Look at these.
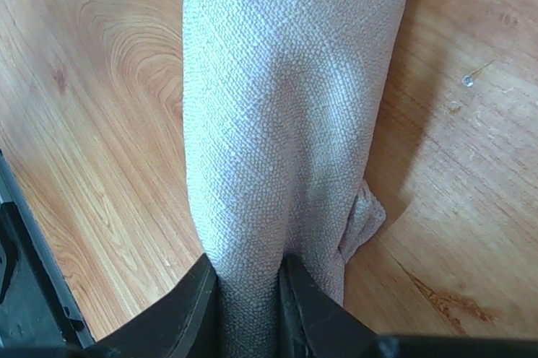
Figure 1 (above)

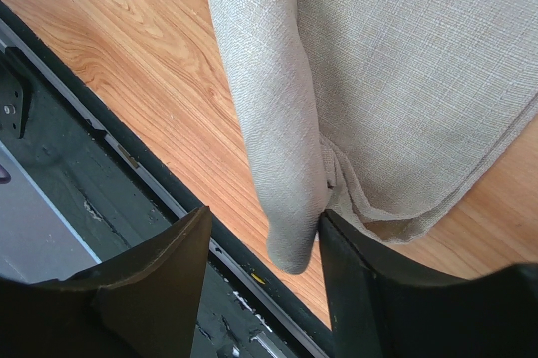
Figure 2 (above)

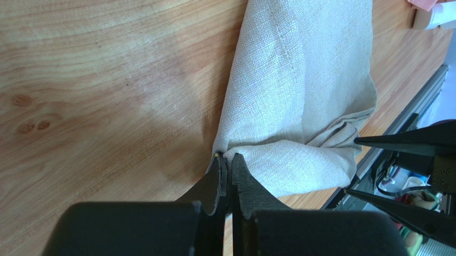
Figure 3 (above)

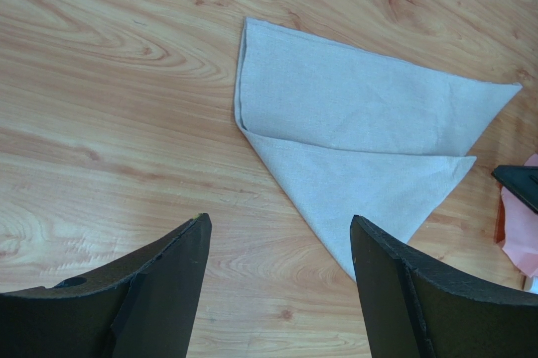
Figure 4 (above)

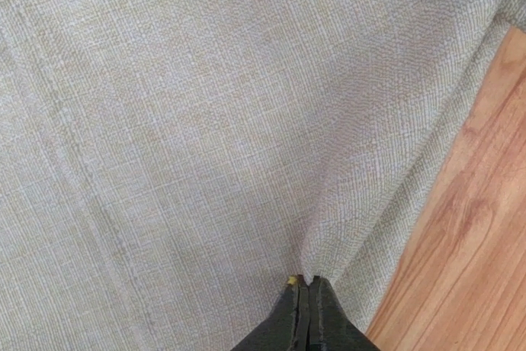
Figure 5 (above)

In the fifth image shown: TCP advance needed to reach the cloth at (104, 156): 0.041 metres.
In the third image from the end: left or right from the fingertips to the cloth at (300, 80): Right.
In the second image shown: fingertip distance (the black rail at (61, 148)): 0.263 metres.
